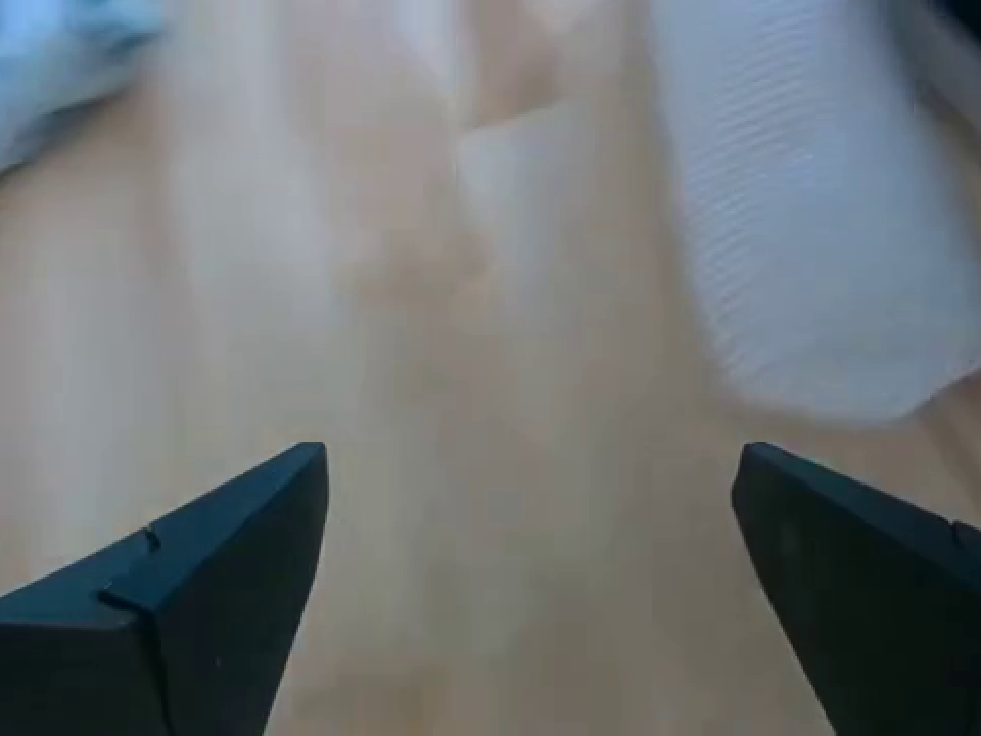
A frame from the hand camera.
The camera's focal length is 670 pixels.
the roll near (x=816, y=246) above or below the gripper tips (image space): Above.
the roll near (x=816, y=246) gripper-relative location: Right by 60 millimeters / up by 31 millimeters / forward by 45 millimeters.
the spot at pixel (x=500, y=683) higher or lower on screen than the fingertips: Lower.
